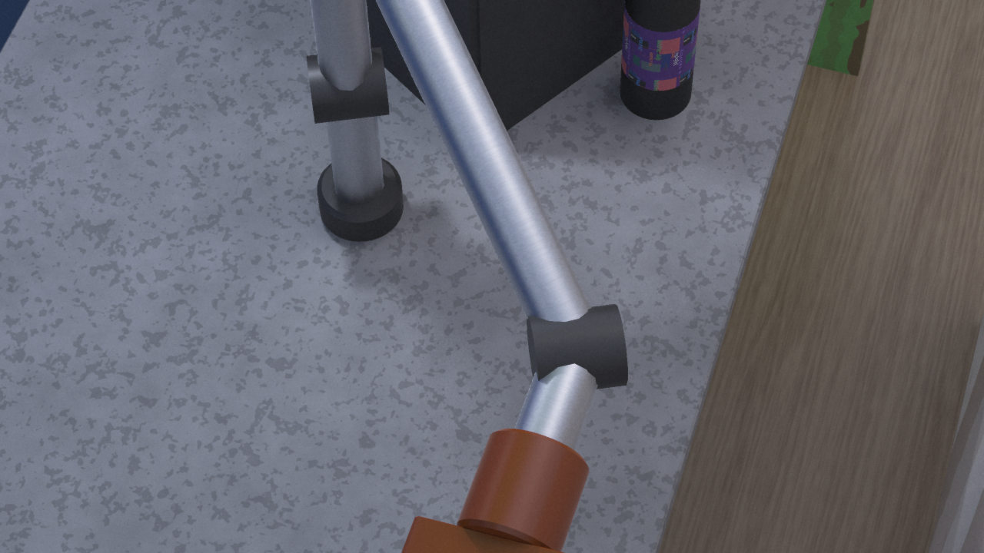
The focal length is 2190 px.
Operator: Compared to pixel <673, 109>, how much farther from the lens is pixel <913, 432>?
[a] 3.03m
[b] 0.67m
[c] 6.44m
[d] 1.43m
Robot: b
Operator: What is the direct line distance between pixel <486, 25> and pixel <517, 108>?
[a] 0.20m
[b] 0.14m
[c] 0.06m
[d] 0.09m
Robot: b
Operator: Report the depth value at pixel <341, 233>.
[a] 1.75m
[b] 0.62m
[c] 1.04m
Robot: a
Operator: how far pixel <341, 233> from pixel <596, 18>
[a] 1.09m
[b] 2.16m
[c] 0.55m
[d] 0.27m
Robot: d
